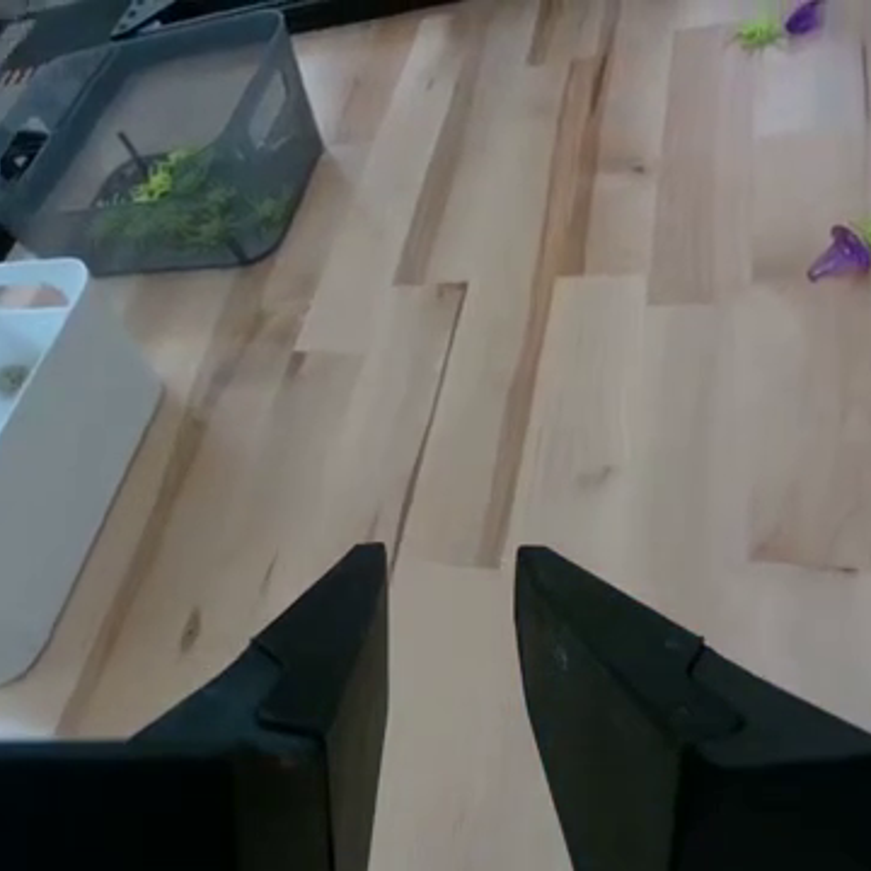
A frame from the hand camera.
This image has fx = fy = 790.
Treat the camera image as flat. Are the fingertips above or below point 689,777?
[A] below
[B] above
[B] above
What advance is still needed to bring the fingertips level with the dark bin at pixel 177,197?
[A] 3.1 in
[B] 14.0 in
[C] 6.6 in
[B] 14.0 in
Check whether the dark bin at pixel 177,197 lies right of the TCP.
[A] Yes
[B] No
[B] No
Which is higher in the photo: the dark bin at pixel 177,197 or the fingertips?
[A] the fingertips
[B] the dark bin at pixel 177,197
[B] the dark bin at pixel 177,197
